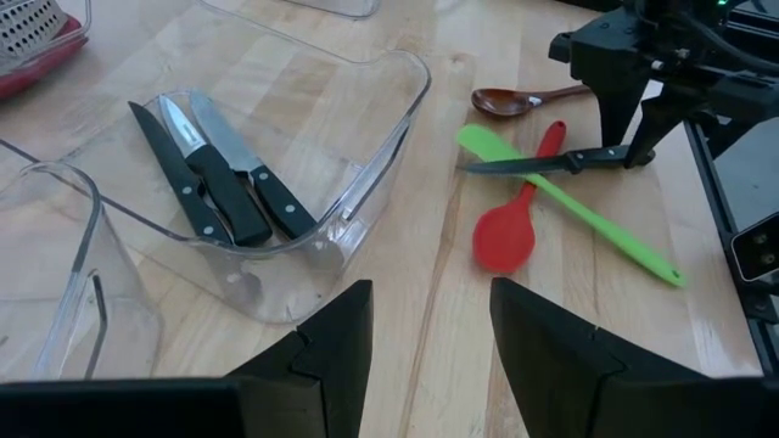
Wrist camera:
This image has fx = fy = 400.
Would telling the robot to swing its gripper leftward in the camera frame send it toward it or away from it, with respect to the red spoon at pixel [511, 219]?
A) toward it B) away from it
B) away from it
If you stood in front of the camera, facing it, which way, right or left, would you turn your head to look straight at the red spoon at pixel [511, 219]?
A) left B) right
A) left
